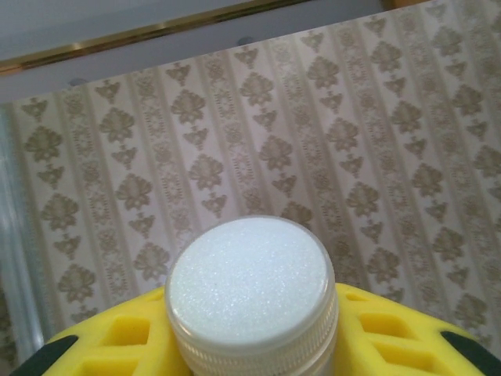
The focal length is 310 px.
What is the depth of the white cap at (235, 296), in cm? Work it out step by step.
Real size ≈ 3.5 cm
Edges: (165, 296), (336, 296)
Size in the image = 336 - 165 = 171 px
Depth = focal length * real size / size in the image = 310 * 3.5 / 171 = 6.3 cm
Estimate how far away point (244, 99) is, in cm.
60.8
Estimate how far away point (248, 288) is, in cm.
6.2
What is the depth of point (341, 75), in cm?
62.3
